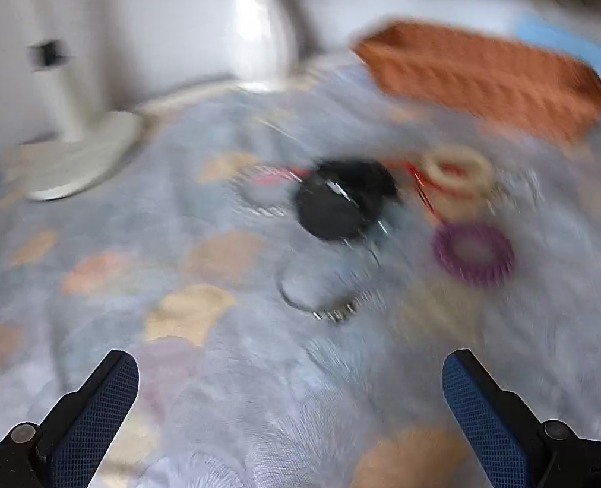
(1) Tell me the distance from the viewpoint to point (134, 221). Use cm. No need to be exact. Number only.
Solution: 28
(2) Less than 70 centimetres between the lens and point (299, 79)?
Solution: Yep.
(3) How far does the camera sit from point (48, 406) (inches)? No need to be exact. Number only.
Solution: 6
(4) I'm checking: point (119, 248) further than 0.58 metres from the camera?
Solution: Nope.
